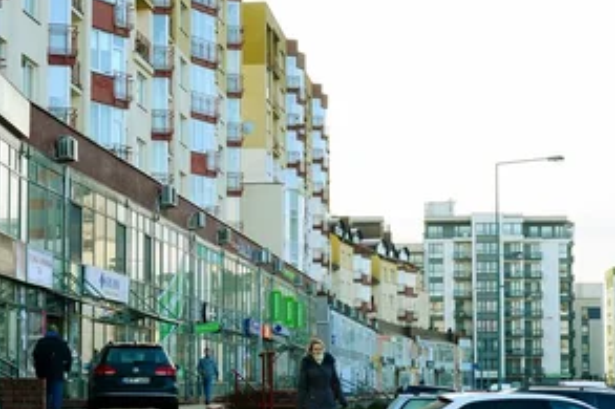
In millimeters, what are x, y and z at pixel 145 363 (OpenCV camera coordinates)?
(-3420, 3375, 29786)

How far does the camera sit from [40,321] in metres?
39.3

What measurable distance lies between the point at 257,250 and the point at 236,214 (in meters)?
3.69

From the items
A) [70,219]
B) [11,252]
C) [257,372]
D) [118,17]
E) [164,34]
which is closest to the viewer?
[11,252]

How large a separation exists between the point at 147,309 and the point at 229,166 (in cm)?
2388

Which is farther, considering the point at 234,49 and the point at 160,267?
the point at 234,49

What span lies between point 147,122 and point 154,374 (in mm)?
27794

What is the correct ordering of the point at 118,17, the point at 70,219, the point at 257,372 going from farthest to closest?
the point at 257,372 > the point at 118,17 > the point at 70,219

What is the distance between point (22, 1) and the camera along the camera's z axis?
136 feet

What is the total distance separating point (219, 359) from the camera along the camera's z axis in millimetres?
62471

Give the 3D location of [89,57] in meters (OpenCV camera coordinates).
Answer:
(-7.35, -4.93, 48.07)

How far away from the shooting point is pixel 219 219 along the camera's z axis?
64301 mm

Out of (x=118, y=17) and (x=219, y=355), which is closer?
(x=118, y=17)

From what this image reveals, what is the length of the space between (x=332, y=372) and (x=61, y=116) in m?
29.7

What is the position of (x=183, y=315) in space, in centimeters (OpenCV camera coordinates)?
(-485, 436, 5519)

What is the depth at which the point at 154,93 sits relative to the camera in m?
58.2

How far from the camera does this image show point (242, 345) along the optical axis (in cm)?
6775

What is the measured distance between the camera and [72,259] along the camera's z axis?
136 ft

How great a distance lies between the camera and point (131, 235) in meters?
47.8

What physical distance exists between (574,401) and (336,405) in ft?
16.8

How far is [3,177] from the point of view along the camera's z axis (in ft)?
116

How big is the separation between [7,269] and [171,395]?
268 inches

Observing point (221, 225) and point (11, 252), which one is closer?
point (11, 252)
